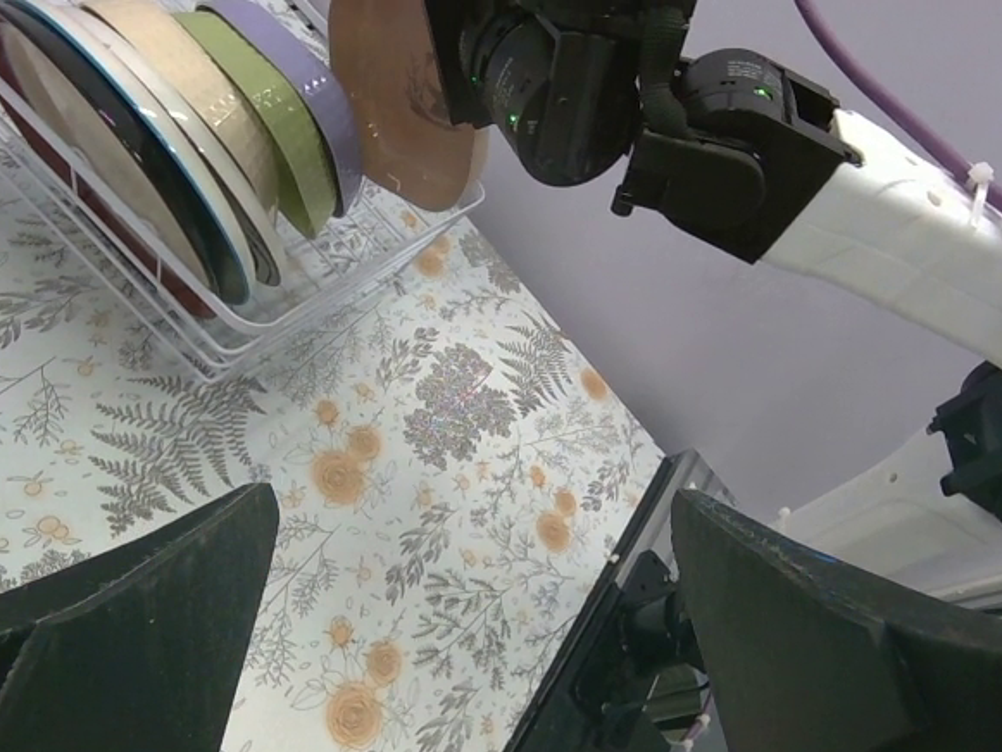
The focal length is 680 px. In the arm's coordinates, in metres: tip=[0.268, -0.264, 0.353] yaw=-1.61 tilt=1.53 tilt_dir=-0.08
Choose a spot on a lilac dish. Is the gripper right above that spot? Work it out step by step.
Lilac dish: at (290, 56)
Spot straight below the gripper: (119, 743)
Offset right in the picture ≈ -0.053 m, ignoring height (the point only appears right of the landing spot because of the viewpoint)
Offset up in the picture ≈ 0.354 m
Picture right, in the arm's axes = (cos(yaw), sin(yaw)) = (cos(-1.61), sin(-1.61)) = (-0.039, -0.999)
Picture up, in the arm's axes = (-sin(yaw), cos(yaw)) = (0.999, -0.039)
Move = offset right · picture right + offset up · picture up = -0.053 · (-0.039, -0.999) + 0.354 · (0.999, -0.039) = (0.356, 0.039) m
Target = tip + move = (0.268, -0.264) + (0.356, 0.039) = (0.624, -0.225) m
Length of the move = √(0.356² + 0.039²) = 0.358 m
Lined up (within 0.02 m)? 0.358 ≥ 0.02, so no
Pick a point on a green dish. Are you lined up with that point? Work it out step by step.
Green dish: at (306, 190)
Spot straight below the gripper: (119, 743)
Offset right in the picture ≈ -0.011 m, ignoring height (the point only appears right of the landing spot because of the viewpoint)
Offset up in the picture ≈ 0.309 m
Picture right, in the arm's axes = (cos(yaw), sin(yaw)) = (cos(-1.61), sin(-1.61)) = (-0.039, -0.999)
Picture up, in the arm's axes = (-sin(yaw), cos(yaw)) = (0.999, -0.039)
Move = offset right · picture right + offset up · picture up = -0.011 · (-0.039, -0.999) + 0.309 · (0.999, -0.039) = (0.309, -0.001) m
Target = tip + move = (0.268, -0.264) + (0.309, -0.001) = (0.577, -0.265) m
Length of the move = √(0.309² + (-0.001)²) = 0.309 m
Lined up (within 0.02 m)? 0.309 ≥ 0.02, so no
